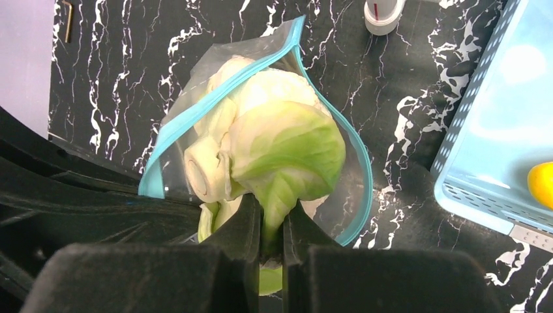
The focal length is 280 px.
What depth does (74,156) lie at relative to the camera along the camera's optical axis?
139mm

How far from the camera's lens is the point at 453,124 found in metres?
0.276

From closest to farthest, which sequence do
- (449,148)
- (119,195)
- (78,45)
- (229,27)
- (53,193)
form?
(53,193), (119,195), (449,148), (229,27), (78,45)

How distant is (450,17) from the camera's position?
0.942 ft

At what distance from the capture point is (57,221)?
0.390 feet

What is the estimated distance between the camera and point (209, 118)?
0.462 ft

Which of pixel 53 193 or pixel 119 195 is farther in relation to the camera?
pixel 119 195

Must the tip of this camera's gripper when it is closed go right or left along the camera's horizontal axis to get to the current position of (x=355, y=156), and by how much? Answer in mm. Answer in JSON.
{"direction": "right", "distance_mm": 95}

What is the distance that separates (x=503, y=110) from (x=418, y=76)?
0.087 m

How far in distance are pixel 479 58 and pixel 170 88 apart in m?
0.384

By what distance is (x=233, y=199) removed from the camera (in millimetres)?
140

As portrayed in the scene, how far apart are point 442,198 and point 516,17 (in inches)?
5.77

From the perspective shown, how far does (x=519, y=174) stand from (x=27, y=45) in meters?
0.736

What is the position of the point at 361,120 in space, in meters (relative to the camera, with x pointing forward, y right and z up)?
(0.332, 0.099, 0.046)

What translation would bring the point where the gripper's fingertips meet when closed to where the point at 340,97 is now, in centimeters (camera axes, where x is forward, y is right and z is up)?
(18.6, 7.7, 9.3)

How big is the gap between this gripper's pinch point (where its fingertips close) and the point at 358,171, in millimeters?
216

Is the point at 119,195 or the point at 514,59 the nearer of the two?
the point at 119,195

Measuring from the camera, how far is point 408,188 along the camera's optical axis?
32.6 cm

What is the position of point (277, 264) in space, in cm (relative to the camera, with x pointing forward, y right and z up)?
(11.0, 0.0, -4.1)

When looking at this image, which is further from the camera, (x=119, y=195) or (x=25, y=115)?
(x=25, y=115)

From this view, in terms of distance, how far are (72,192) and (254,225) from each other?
3.38 inches

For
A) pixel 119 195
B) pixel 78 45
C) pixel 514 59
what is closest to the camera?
pixel 119 195

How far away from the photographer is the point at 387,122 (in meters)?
0.322

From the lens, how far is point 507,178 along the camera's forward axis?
0.944 feet

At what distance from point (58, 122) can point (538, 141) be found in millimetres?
694

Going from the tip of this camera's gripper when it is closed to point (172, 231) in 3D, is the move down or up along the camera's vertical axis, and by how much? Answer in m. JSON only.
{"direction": "down", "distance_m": 0.022}

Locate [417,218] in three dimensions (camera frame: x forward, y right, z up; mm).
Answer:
(327, 163, -68)
